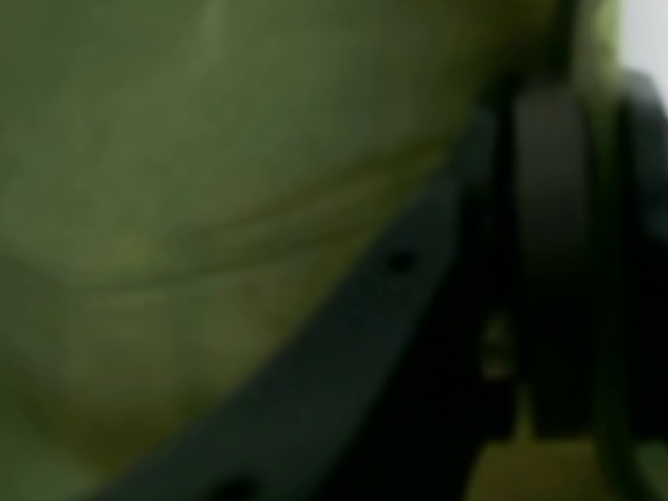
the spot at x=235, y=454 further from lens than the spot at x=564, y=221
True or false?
false
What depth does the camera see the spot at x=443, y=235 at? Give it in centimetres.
8.5 centimetres
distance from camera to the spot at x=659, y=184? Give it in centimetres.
8.4 centimetres
